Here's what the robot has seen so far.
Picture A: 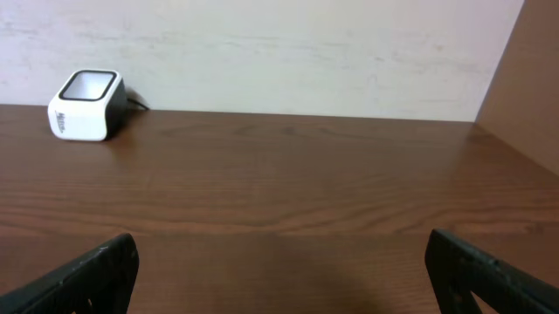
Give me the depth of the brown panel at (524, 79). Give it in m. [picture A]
The brown panel at (524, 79) sits 0.544 m from the camera.
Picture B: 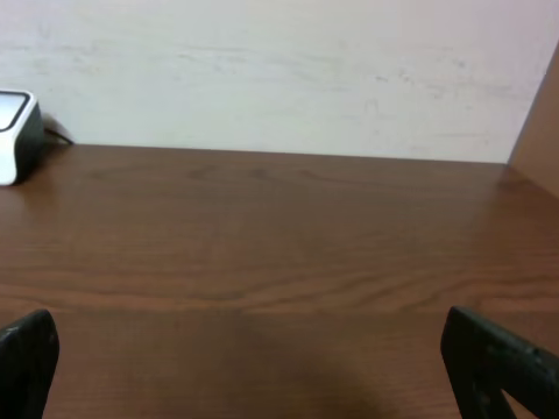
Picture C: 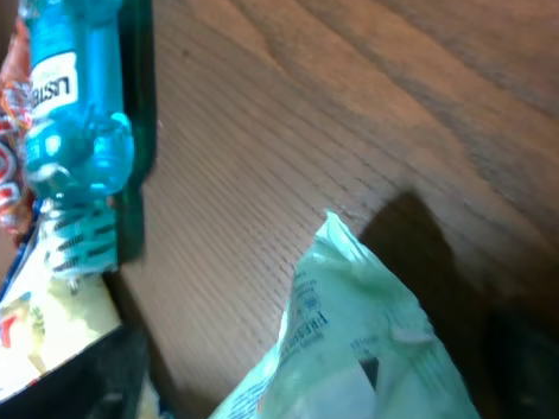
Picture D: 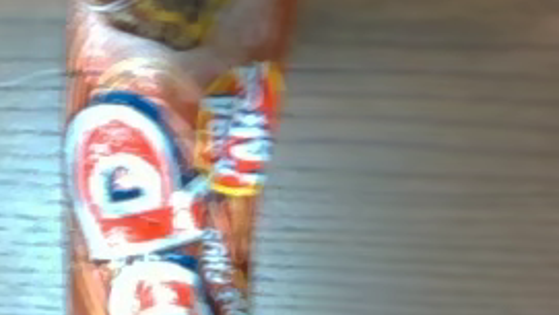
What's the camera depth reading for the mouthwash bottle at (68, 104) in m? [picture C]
From the lens, the mouthwash bottle at (68, 104) is about 0.185 m away.
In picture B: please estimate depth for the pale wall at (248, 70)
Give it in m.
The pale wall at (248, 70) appears at a camera distance of 0.552 m.
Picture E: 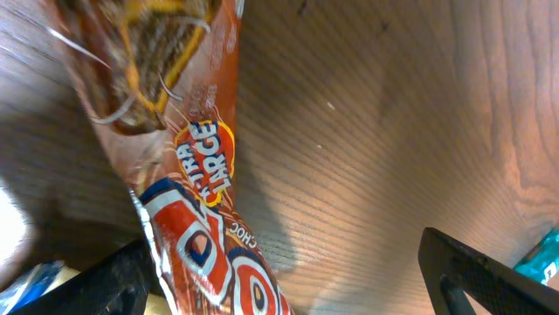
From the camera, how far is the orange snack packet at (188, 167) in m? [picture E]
The depth of the orange snack packet at (188, 167) is 0.076 m.
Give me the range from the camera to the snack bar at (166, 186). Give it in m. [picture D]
The range from the camera to the snack bar at (166, 186) is 0.126 m.
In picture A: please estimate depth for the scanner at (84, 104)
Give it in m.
The scanner at (84, 104) lies at roughly 0.443 m from the camera.
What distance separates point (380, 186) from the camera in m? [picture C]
The range from the camera to point (380, 186) is 0.114 m.
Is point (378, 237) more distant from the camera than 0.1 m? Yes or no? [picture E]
yes
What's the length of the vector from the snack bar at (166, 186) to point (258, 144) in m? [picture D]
The real-world distance between the snack bar at (166, 186) and point (258, 144) is approximately 0.020 m.
